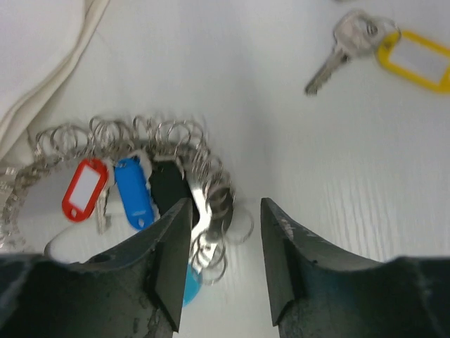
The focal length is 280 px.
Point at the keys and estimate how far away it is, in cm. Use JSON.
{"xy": [102, 211], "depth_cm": 19.0}
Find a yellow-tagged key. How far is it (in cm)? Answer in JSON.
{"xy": [415, 59], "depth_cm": 14.8}
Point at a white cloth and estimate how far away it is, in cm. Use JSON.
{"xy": [42, 49], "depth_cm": 17.8}
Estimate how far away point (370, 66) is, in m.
0.153
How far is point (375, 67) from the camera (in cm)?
15.2
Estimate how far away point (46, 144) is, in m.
0.193
